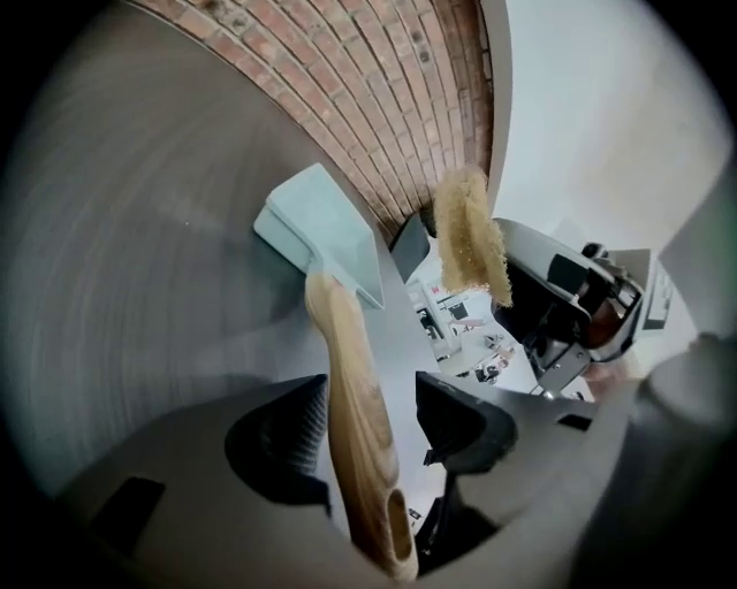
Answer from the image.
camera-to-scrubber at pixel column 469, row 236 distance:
4 in.
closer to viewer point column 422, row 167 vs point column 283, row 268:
Point column 283, row 268.
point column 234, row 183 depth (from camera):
4 in.
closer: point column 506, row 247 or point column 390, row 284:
Point column 506, row 247.
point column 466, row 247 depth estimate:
4 in.
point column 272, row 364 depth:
4 in.
